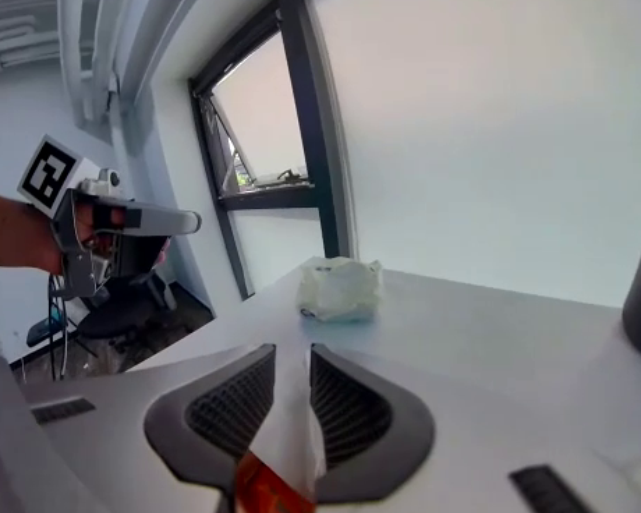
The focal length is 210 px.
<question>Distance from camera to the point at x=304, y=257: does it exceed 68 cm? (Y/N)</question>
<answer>Y.</answer>
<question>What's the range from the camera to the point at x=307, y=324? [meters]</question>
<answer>Roughly 0.345 m from the viewpoint.</answer>
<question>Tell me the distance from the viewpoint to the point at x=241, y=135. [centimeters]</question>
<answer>Depth: 116.6 cm.</answer>
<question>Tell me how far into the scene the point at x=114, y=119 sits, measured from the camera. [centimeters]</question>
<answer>The depth is 100.1 cm.</answer>
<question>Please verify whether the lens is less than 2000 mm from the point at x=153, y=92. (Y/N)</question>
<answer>Y.</answer>
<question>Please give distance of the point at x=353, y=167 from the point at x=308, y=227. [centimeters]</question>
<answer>That's roughly 35.8 cm.</answer>
